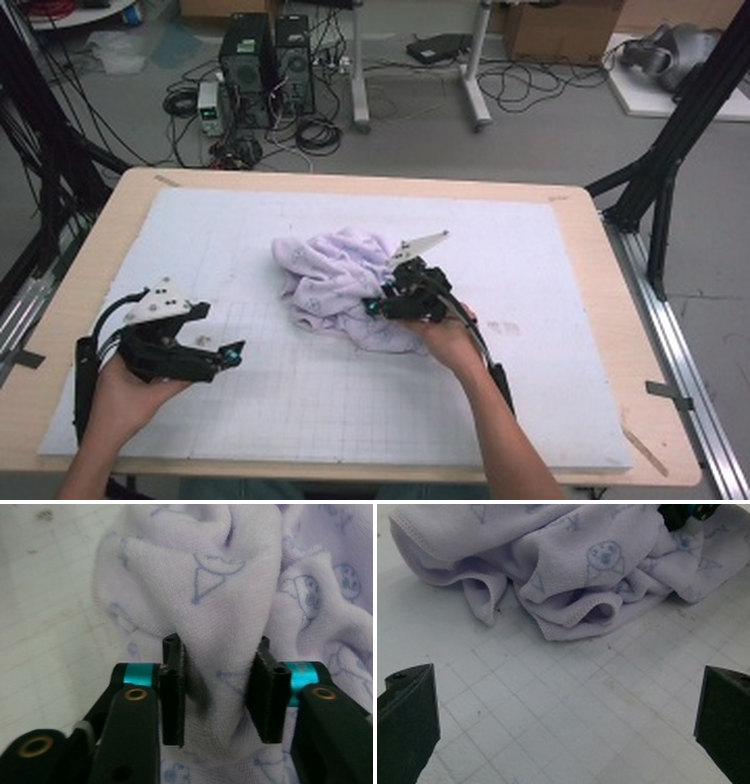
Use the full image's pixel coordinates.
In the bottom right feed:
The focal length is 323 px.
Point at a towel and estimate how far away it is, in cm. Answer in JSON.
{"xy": [570, 554], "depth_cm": 20.3}
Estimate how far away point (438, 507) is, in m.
0.21
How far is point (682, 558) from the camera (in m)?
0.24
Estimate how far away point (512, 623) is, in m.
0.24
